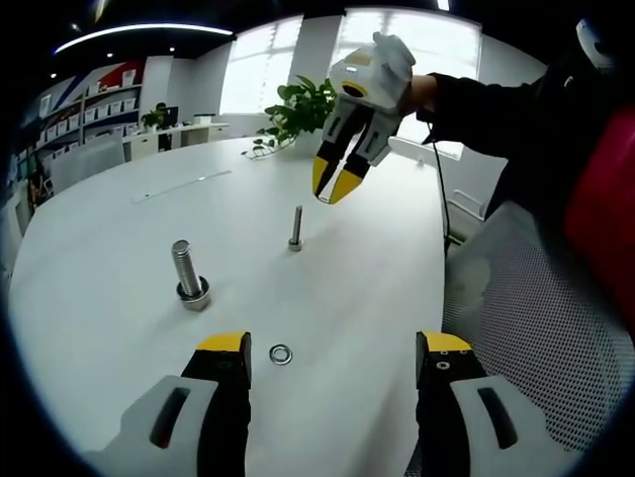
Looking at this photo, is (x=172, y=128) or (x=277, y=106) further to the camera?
(x=172, y=128)

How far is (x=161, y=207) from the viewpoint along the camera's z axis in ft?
1.11

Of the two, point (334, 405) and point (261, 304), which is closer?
point (334, 405)

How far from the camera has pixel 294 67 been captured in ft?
7.83

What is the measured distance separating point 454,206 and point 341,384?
139.1cm

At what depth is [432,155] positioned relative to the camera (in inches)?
77.59

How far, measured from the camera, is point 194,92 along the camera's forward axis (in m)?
3.56

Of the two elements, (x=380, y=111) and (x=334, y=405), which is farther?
(x=380, y=111)

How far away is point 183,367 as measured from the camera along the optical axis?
125mm

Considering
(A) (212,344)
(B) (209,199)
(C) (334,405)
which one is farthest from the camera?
(B) (209,199)

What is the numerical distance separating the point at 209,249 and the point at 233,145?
892mm

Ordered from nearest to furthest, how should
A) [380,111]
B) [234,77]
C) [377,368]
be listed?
[377,368] < [380,111] < [234,77]

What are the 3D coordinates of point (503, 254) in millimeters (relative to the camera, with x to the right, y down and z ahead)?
(252, 21, 211)

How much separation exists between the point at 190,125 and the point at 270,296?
12.025 feet

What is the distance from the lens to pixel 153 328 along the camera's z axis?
14.4cm

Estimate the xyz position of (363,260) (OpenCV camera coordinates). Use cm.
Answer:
(6.4, 3.1, 29.0)

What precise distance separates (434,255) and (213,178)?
53.8 cm

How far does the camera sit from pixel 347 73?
0.15 m

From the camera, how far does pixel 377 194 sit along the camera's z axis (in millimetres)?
560

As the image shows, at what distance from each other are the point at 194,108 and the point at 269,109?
4.73 meters

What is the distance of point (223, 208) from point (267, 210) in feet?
0.27

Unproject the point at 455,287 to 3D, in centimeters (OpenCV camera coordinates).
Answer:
(21.0, 7.4, 27.2)

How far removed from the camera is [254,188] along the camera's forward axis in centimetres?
46.5
